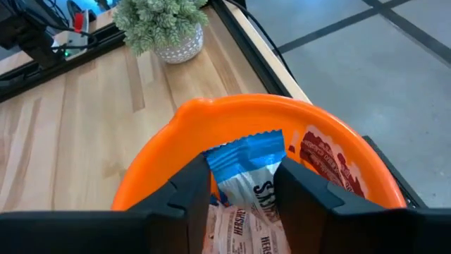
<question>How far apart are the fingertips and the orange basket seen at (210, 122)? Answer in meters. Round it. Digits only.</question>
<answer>0.07</answer>
